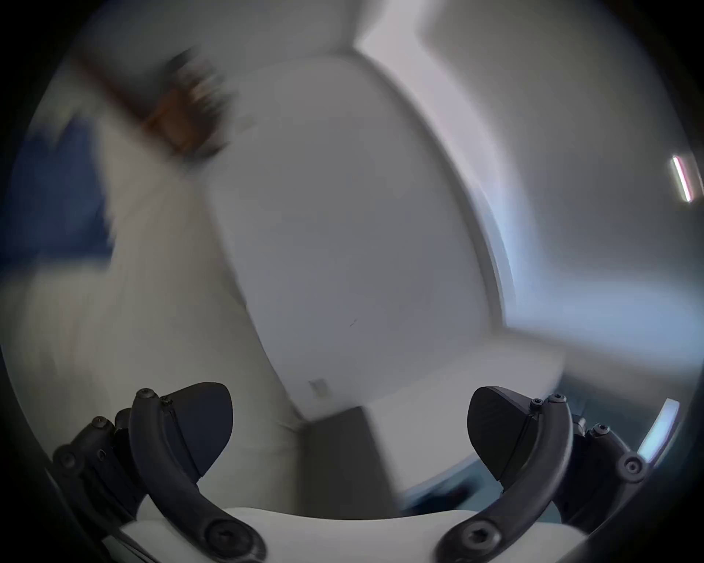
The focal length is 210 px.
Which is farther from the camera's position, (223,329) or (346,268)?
(346,268)

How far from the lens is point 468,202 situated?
148.9cm

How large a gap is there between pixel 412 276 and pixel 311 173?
105.0cm

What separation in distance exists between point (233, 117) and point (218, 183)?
0.590 m

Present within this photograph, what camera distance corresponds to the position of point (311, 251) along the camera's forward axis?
53.42 inches

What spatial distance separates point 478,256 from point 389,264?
32.80 inches

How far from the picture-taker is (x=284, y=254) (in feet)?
4.328

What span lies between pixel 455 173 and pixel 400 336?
1.424 m

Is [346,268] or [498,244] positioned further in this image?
[498,244]

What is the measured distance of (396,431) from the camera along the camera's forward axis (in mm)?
1067

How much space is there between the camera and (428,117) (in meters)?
1.403

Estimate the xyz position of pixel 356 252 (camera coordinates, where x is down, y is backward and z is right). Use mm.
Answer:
(-205, -1422, 30)

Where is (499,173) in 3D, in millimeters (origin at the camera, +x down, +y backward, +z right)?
(-1002, -1432, 1345)

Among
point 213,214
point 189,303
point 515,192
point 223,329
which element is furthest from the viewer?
point 515,192

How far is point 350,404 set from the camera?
4.659 feet

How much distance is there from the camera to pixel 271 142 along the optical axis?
4.078 ft

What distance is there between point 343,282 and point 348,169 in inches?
32.59

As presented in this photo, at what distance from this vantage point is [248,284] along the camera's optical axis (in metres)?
1.277

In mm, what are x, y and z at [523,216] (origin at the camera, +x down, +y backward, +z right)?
(-592, -1387, 1524)

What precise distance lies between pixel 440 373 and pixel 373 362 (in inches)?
23.59

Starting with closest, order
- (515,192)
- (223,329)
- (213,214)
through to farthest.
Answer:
(223,329), (213,214), (515,192)

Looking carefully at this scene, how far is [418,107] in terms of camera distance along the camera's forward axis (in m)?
1.434

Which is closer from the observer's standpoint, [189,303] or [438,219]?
[189,303]
